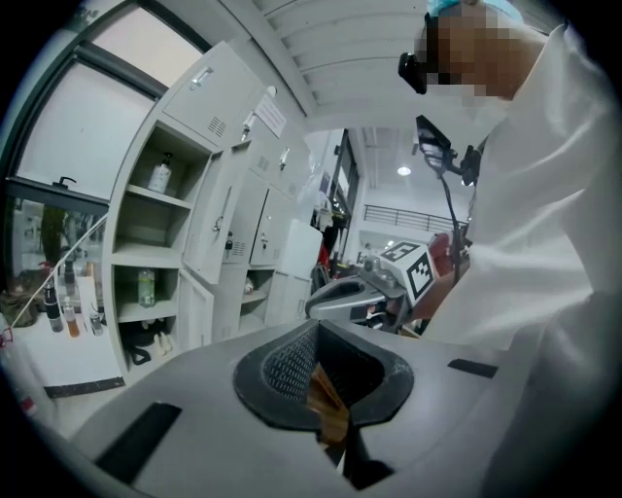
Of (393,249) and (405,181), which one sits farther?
(405,181)

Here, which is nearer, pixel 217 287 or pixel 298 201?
pixel 217 287

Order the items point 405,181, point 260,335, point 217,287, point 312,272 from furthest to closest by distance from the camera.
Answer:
point 405,181 → point 312,272 → point 217,287 → point 260,335

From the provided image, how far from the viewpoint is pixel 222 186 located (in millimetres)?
379

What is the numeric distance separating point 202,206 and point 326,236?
167.6cm

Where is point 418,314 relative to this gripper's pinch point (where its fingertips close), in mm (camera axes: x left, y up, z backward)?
(-180, -68, -111)

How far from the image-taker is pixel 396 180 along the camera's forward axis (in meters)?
5.54

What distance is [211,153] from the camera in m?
0.44

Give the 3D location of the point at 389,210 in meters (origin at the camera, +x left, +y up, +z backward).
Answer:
(-3.225, 1.622, -5.883)

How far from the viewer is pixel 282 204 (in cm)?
89.0

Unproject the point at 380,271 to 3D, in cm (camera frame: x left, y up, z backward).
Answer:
(-10.1, -3.7, -21.4)

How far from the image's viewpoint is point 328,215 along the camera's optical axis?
1922 mm

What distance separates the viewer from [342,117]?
134.7cm

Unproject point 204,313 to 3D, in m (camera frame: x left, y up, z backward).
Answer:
(0.303, -0.181, -0.330)

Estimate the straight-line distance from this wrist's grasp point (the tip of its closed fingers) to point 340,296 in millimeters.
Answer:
98

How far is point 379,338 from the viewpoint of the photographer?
7.4 centimetres

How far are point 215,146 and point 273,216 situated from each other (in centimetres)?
47.6

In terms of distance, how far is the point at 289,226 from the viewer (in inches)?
39.54

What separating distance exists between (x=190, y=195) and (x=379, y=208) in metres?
6.63

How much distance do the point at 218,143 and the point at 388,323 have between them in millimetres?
760

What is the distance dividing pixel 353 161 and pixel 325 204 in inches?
178.51

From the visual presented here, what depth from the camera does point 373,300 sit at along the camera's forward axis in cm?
17.8

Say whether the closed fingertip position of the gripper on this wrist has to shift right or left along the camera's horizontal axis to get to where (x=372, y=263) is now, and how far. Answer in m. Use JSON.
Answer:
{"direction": "right", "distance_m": 0.087}

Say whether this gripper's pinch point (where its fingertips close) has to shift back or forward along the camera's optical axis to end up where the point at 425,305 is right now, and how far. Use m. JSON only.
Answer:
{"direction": "forward", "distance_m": 0.108}

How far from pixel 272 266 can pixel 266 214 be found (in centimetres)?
33.9

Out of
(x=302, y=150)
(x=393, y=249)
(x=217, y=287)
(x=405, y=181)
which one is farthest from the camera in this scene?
(x=405, y=181)

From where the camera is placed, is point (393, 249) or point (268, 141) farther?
point (268, 141)
